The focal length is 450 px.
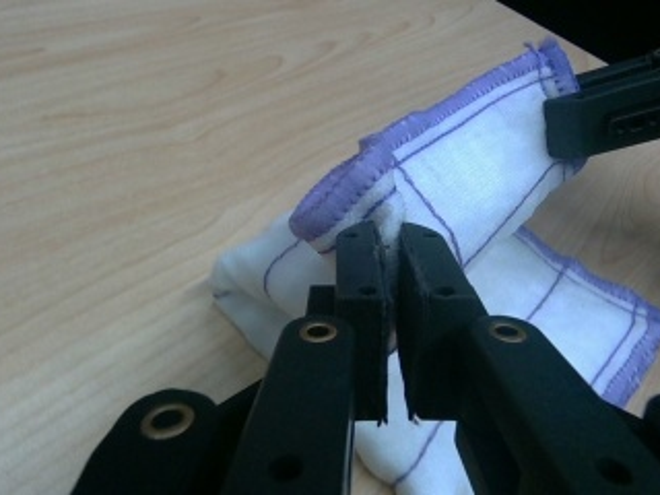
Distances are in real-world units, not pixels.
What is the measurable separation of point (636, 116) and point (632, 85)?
0.034 ft

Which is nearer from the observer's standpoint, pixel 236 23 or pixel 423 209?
pixel 423 209

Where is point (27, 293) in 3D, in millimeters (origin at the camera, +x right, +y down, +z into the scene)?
(-105, 16, 158)

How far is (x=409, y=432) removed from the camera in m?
0.144

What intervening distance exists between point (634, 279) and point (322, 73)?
8.38 inches

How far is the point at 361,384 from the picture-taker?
3.07 inches

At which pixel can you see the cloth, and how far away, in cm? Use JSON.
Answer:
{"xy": [444, 163], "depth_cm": 12.3}

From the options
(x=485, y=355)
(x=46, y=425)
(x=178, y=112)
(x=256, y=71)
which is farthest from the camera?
(x=256, y=71)

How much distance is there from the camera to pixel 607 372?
17.6 cm

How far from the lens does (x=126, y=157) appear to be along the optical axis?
0.682ft

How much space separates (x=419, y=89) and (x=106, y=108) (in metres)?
0.189

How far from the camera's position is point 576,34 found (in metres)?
0.470

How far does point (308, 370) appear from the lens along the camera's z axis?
0.063 metres

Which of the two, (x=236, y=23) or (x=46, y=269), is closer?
(x=46, y=269)

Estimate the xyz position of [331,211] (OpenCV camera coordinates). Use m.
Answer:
(0.000, -0.008, 0.100)

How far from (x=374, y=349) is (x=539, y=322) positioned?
135 millimetres

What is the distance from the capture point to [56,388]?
141 mm

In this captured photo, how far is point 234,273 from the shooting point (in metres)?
0.160
